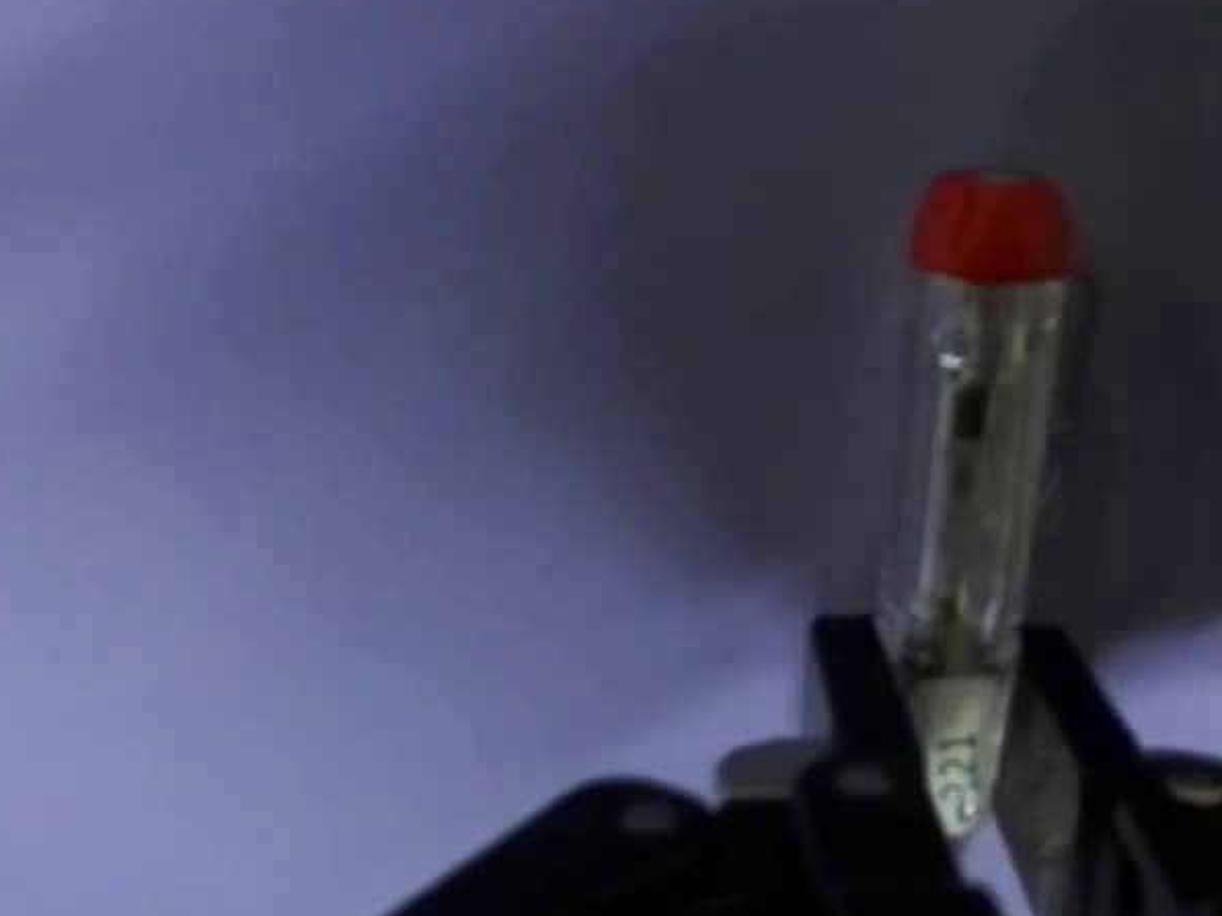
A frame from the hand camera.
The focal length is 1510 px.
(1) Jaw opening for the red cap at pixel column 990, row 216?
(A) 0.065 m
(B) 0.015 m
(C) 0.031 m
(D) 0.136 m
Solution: B
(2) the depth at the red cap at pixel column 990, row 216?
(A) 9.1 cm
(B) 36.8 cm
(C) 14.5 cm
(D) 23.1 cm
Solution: C
